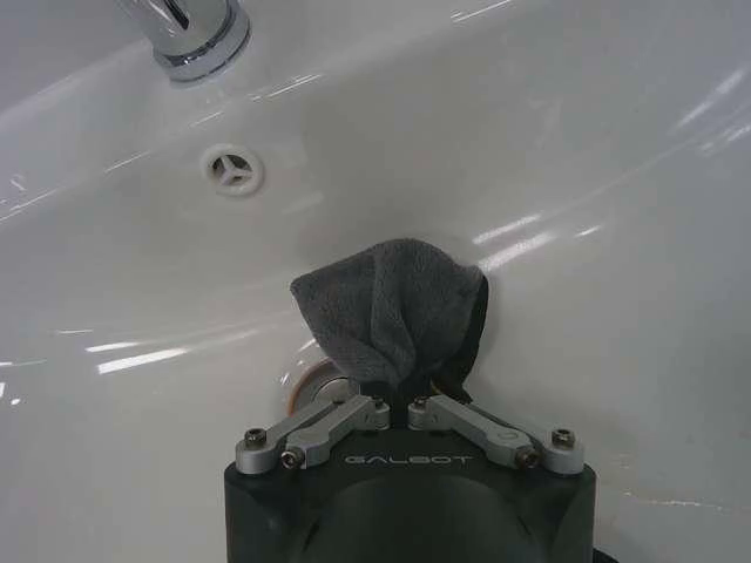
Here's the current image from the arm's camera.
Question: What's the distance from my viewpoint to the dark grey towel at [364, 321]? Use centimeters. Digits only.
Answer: 19.2

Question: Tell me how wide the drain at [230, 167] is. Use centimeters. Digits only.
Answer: 2.7

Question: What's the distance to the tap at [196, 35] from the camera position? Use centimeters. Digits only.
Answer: 19.6

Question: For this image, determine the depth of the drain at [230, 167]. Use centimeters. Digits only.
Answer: 20.0

